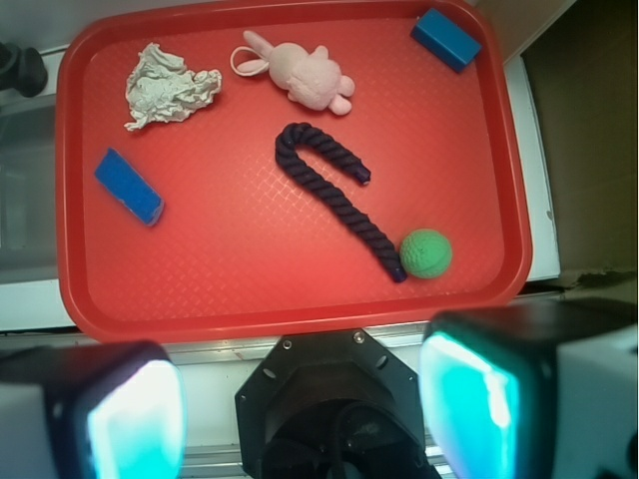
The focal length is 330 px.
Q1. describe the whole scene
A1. A red tray with rounded corners holds a few scattered items: crumpled whitish paper, a pink plush toy, two blue blocks, a dark rope bent into a hook shape and a green ball. The gripper shows along the bottom, with bright cyan glowing patches on its left and right sides. Pale surfaces surround the tray, and there's a dark brownish area on the right.

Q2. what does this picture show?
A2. A red tray seen from above with a pink plush toy, a dark twisted rope, a green ball, two blue blocks and a crumpled piece of paper on it, with gripper parts at the bottom edge.

Q3. does the camera sit more than 630 mm from the point at (128, 187)
Yes or no?
A3. no

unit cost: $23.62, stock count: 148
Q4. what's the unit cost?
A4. $23.62

Q5. What distance is point (63, 334) from the camera at? Reply in plain English.
A5. Along the camera's viewing axis, point (63, 334) is 279 mm out.

Q6. Any idea how far the point at (128, 187) is from point (19, 238)? Reply in plain English.
A6. The direct distance between the point at (128, 187) and point (19, 238) works out to 124 mm.

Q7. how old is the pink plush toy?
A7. Can't tell its age from a photo.

Q8. quick q: point (19, 238) under 180 mm from the cam? Yes or no?
A8. no

